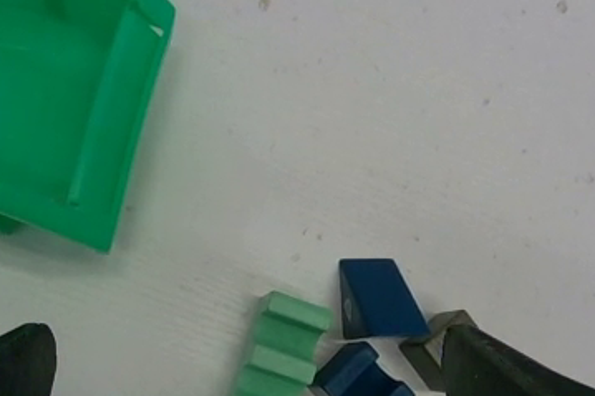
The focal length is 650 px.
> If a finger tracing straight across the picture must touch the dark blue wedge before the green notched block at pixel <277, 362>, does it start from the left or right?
Right
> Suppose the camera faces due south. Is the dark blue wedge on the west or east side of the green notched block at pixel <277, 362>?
West
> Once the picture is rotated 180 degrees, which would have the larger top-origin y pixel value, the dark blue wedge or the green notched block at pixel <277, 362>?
The dark blue wedge
